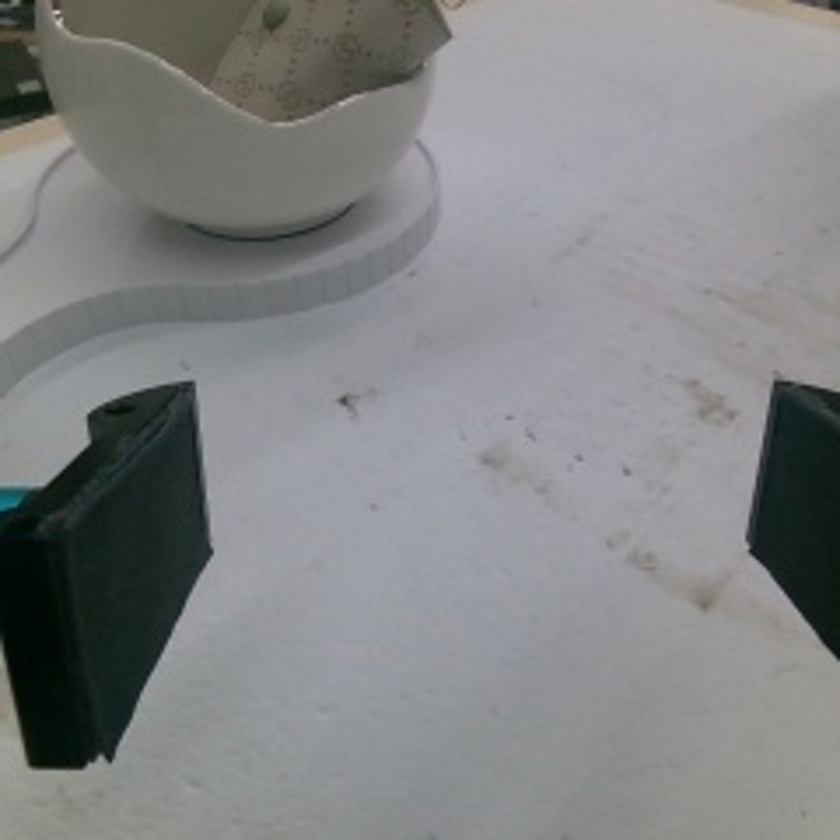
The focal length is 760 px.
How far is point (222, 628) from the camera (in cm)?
18.4
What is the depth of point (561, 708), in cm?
17.1
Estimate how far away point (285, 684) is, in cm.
17.4
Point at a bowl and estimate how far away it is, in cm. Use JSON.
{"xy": [246, 176], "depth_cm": 24.7}
